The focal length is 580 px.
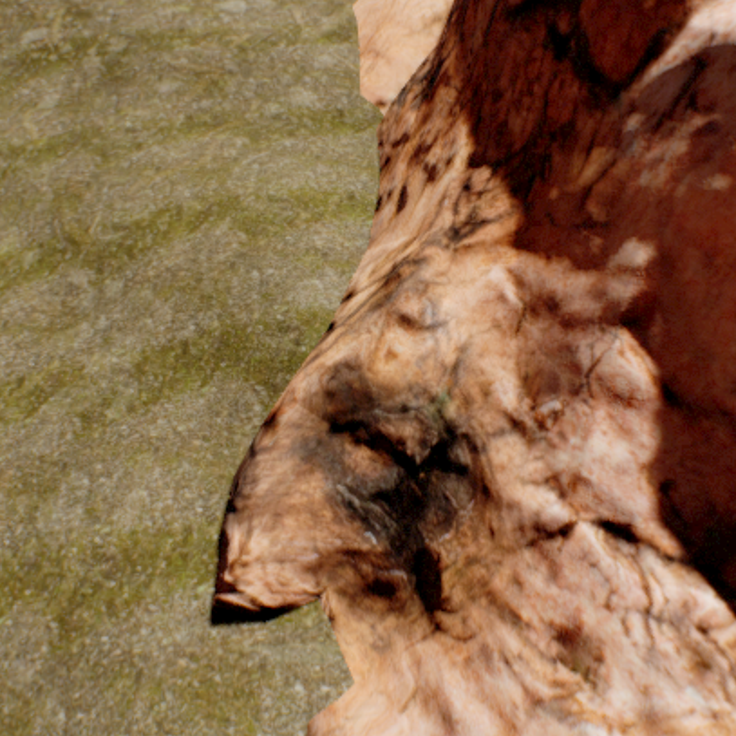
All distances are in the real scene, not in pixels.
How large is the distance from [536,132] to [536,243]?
136 cm

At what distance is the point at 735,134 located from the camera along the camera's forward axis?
14.5ft

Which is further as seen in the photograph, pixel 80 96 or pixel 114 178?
pixel 80 96

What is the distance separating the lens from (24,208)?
1219cm

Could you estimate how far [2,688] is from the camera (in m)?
8.07

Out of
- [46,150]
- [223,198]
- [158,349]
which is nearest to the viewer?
[158,349]

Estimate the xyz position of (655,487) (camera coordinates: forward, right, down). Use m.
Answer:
(5.17, 2.53, 1.03)

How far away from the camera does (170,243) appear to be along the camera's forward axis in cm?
1077

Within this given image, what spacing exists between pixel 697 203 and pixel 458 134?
433 cm

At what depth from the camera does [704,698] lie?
4.46m

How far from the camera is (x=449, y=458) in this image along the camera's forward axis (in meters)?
6.86

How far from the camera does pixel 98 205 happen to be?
38.3 feet

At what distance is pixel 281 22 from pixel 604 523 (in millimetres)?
14185

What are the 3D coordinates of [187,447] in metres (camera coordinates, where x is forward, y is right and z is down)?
(9.11, -2.82, 1.20)

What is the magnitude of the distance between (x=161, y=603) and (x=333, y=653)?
2415 millimetres

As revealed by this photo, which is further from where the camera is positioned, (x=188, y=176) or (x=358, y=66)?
(x=358, y=66)

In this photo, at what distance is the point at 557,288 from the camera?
6.13 metres

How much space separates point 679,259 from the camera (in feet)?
16.3

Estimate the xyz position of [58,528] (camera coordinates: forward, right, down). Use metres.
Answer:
(8.87, -4.64, 2.38)

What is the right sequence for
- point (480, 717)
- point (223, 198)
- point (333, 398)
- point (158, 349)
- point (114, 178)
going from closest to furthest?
point (480, 717)
point (333, 398)
point (158, 349)
point (223, 198)
point (114, 178)

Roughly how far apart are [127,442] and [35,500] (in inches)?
64.9

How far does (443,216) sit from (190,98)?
8376 millimetres
